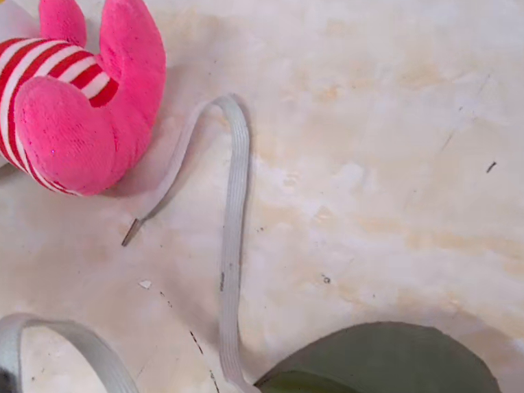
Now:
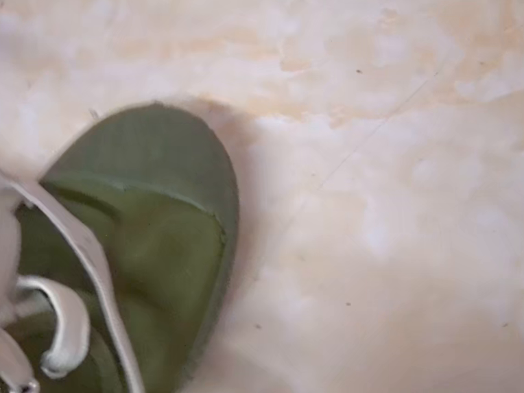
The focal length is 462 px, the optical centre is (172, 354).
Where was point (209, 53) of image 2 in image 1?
[463, 253]
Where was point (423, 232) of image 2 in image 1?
out of view
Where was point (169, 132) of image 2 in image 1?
[425, 342]
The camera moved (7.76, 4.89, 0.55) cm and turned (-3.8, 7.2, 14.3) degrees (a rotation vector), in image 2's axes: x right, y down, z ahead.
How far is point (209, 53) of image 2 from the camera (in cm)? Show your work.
Match in image 1: (463, 253)
Lens distortion: small, but non-square pixels can throw off triangulation
Depth ~ 23.1 cm
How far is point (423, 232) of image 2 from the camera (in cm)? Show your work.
Match in image 1: out of view, so can't triangulate
Depth ~ 18.9 cm
